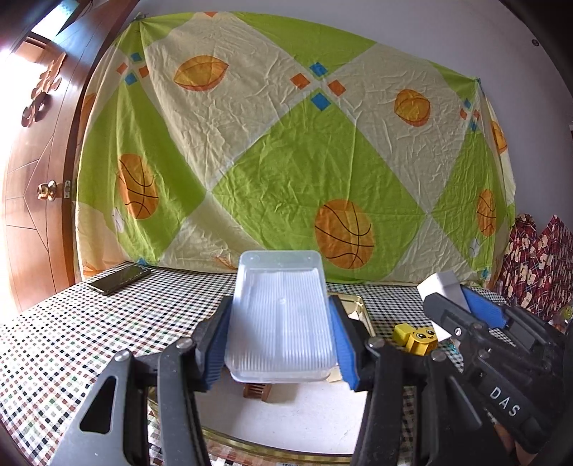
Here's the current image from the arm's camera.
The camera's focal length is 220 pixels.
The depth of the adapter @ [442, 284] is 12.1 centimetres.
Checking the yellow smiley block @ [417, 337] against the gold-rimmed tray @ [271, 412], the farther from the camera turns out to be the yellow smiley block.
Between the surface at [154, 375] and the phone @ [119, 277], the nearer to the camera turns out to be the surface at [154, 375].
The camera sees the surface at [376, 289] at a depth of 51.6 centimetres.
In the depth comparison of the surface at [195, 346] and the surface at [294, 235], the closer one is the surface at [195, 346].
The range from the camera to the surface at [164, 176] is 44.8 centimetres.
The surface at [284, 243] lies at roughly 49.8 centimetres from the camera.
